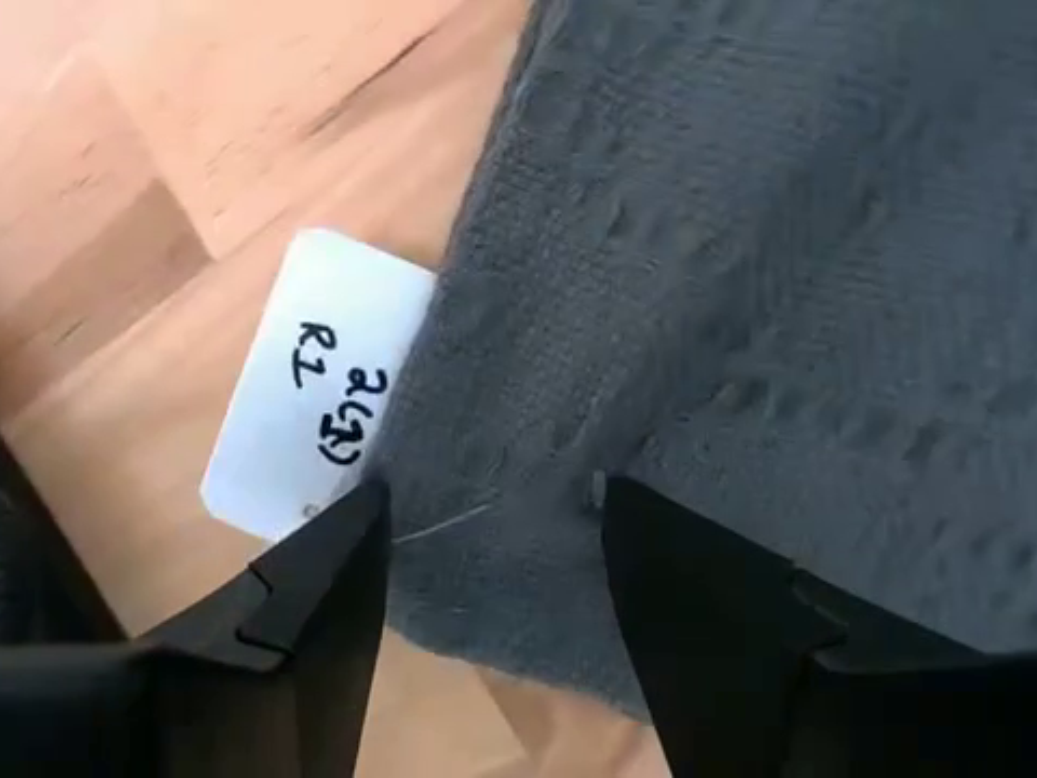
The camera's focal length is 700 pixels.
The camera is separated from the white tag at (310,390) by 12.5 centimeters.
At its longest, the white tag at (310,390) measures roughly 5.8 centimeters.
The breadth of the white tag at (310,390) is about 2.7 centimeters.
